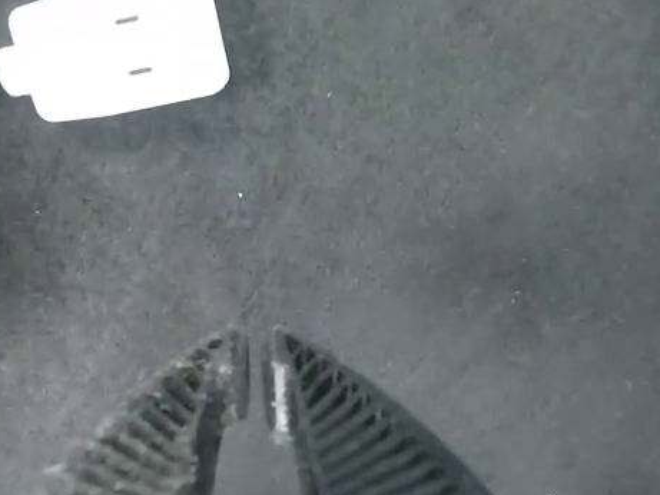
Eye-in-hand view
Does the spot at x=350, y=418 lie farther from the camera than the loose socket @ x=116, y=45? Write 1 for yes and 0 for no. 0
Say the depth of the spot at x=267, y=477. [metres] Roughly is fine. 0.22
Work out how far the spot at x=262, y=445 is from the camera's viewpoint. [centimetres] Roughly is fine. 21
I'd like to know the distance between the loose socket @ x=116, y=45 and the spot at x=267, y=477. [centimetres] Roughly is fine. 14
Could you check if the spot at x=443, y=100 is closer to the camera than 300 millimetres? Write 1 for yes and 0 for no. 1
